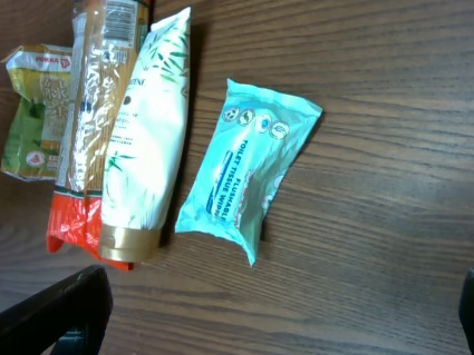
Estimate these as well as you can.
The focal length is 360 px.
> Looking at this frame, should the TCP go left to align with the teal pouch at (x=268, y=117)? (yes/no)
yes
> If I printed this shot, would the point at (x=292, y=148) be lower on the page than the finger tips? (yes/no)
No.
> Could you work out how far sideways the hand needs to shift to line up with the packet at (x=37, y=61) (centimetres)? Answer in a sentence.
With respect to the gripper tips, the lateral displacement of the packet at (x=37, y=61) is 23.6 centimetres to the left.
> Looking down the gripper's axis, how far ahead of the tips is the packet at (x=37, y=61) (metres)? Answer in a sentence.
Moving straight along its axis, the tool tip reaches the level of the packet at (x=37, y=61) after 0.273 metres.
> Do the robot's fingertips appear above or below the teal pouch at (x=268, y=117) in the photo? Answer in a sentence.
In the photo, the robot's fingertips are below the teal pouch at (x=268, y=117).
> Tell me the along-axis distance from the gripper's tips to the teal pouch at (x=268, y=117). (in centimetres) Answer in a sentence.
The fingertips would draw level with the teal pouch at (x=268, y=117) after a forward move of 17.8 centimetres.
